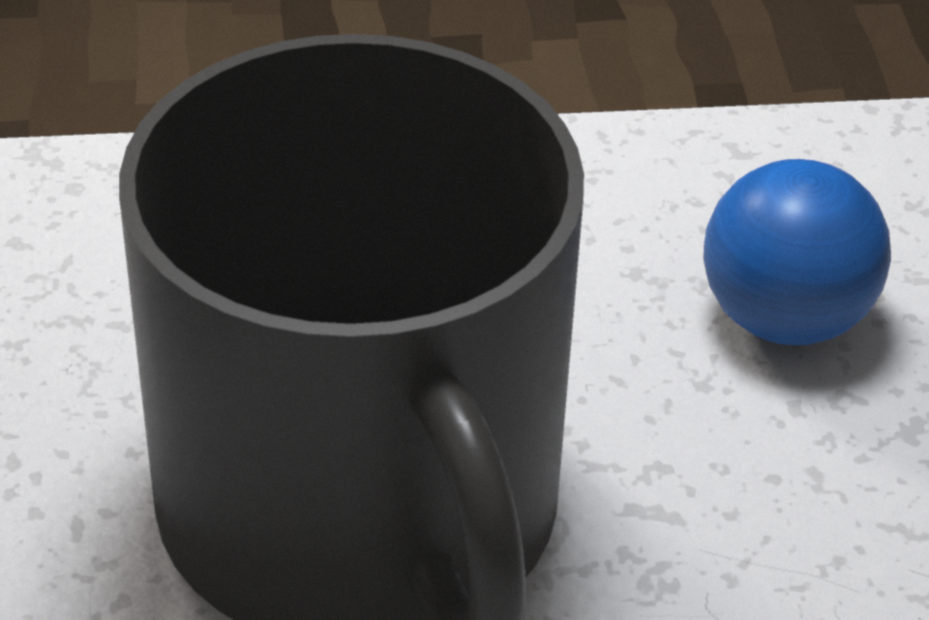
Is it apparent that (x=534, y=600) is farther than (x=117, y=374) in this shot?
No

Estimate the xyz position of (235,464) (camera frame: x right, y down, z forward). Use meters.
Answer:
(-0.043, 0.029, 0.399)

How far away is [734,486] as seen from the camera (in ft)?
1.523

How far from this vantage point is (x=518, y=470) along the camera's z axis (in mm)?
414

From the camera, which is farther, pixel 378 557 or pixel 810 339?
pixel 810 339

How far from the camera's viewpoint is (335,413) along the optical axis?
38.1 cm

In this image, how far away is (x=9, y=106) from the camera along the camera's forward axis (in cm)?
192.7

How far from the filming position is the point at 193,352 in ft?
1.262

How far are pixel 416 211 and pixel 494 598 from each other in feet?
0.377

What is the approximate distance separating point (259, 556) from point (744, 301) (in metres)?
0.130

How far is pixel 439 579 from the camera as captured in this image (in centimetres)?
41.0

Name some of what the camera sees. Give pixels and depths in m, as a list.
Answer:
- ball [796,252]: 0.467 m

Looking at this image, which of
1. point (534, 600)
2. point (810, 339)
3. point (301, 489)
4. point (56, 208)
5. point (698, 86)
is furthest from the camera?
point (698, 86)

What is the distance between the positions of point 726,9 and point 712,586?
1.670 metres

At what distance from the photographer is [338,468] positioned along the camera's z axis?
392mm

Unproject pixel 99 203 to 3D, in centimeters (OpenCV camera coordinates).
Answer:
(-9.1, -2.6, 52.6)

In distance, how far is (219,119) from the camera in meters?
0.428

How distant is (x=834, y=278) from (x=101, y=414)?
16.6 centimetres
